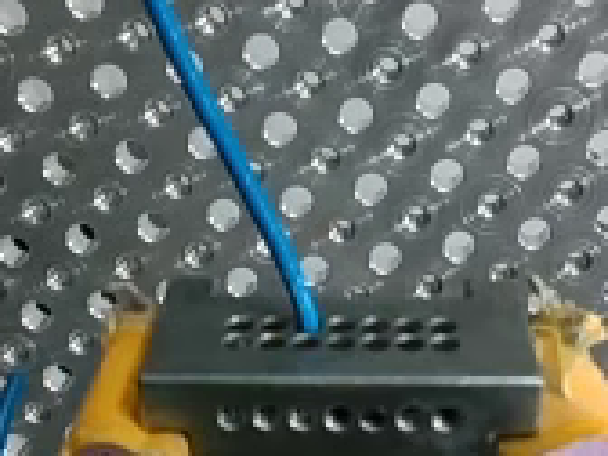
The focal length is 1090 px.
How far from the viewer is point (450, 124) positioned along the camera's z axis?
306mm

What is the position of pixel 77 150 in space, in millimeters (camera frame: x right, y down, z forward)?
(-60, -21, 295)

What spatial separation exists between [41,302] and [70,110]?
56mm

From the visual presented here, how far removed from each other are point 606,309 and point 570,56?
77 millimetres

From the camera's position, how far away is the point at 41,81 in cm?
29.1

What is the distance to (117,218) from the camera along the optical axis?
0.301m

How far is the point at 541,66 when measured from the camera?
0.297m

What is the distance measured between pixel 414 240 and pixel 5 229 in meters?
0.115

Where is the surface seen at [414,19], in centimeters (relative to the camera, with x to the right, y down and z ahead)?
(3.0, -5.6, 29.6)

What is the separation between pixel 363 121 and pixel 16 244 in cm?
10.2

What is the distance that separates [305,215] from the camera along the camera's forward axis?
1.047ft

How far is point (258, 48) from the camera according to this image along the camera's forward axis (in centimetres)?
30.5

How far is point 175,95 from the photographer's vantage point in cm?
29.2

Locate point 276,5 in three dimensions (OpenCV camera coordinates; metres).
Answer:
(-0.007, -0.060, 0.300)

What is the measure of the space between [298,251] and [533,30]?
91mm

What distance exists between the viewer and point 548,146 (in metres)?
0.305

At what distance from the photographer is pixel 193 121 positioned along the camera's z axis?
29.0 cm

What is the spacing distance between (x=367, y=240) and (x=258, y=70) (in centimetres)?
5.8
